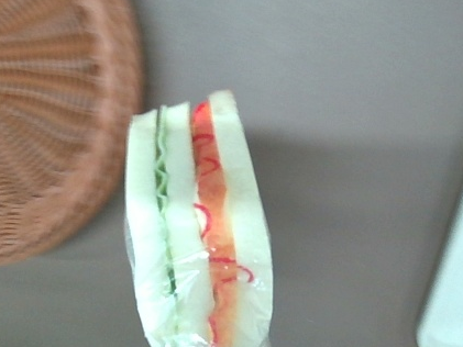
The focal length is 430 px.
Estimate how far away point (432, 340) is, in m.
0.382
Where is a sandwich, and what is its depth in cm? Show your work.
Position in the image: (197, 284)
Endpoints: (136, 295), (273, 279)
Apparent size = √((273 - 136)² + (295 - 279)²) = 138 px
Physical size ≈ 4.5 cm
Depth = focal length · physical size / apparent size = 430 · 4.5 / 138 = 14.0 cm
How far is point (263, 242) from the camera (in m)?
0.143
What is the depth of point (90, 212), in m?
0.304
